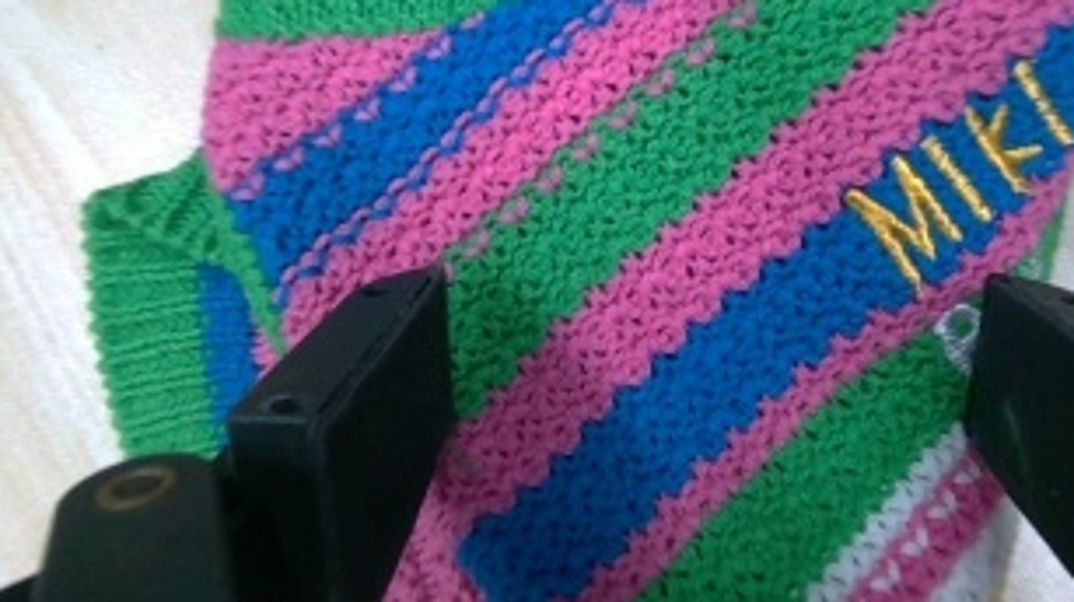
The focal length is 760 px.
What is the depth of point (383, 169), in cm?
9.9
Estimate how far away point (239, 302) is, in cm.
11.5
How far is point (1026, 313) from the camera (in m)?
0.078
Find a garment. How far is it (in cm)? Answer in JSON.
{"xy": [669, 78], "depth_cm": 9.1}
